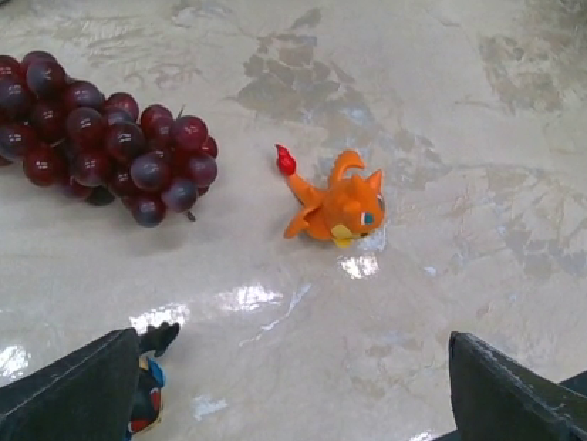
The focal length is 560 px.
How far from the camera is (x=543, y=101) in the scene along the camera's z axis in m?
0.490

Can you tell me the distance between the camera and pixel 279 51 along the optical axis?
431 mm

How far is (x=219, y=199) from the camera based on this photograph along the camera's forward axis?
375mm

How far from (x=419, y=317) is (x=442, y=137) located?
15.2 cm

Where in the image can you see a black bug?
[147, 391]

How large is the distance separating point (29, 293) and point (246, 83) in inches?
8.07

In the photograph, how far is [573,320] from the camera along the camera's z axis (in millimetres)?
416

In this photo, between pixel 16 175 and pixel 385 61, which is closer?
pixel 16 175

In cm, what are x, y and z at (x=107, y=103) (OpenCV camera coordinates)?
(-10.9, -6.8, 33.4)

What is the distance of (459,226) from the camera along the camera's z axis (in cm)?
41.8

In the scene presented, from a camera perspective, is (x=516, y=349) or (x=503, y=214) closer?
(x=516, y=349)

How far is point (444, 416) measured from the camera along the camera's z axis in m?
0.362

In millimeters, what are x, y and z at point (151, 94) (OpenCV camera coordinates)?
(-97, -85, 389)

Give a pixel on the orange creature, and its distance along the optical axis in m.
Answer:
[340, 204], 0.337 m

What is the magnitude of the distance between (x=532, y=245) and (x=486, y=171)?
0.069m

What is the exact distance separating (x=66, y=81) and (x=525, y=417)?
0.294 m

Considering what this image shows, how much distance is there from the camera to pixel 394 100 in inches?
17.50

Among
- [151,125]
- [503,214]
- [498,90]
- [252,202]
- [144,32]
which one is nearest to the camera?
[151,125]

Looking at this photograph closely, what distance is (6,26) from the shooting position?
0.379 m
